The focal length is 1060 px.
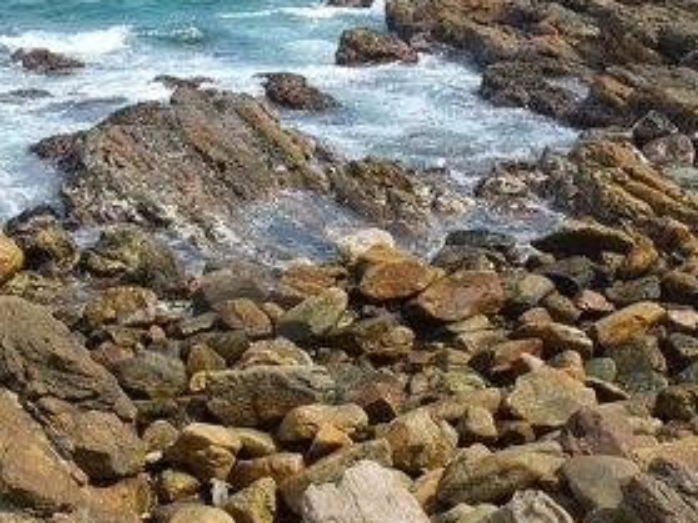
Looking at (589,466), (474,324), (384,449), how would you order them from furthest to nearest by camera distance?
(474,324), (384,449), (589,466)

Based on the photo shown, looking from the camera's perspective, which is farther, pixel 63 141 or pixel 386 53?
pixel 386 53

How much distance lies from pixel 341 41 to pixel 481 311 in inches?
899

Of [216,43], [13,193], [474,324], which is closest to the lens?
[474,324]

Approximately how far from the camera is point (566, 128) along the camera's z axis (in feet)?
83.5

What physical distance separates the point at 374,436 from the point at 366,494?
3.79 meters

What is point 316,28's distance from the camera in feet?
139

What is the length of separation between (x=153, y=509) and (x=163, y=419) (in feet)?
5.22

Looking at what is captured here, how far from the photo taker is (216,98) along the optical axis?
22.1 metres

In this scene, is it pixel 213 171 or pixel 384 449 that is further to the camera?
pixel 213 171

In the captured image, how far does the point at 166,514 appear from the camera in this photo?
897 cm

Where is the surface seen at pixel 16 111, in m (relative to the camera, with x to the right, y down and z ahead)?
(-8.01, -3.62, 25.41)

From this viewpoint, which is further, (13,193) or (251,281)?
(13,193)

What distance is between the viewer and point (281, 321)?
42.8ft

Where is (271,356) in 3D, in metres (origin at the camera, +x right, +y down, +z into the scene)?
(-0.87, 1.05, 12.00)

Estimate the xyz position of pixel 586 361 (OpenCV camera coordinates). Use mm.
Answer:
(2710, 1132, 12262)

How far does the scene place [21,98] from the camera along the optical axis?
26.9 m

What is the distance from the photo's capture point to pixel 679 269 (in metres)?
14.3

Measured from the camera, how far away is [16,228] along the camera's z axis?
16.1m

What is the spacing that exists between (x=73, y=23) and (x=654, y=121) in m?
27.1

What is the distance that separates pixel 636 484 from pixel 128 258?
10085 mm

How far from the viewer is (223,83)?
96.9 feet

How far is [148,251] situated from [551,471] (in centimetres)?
813
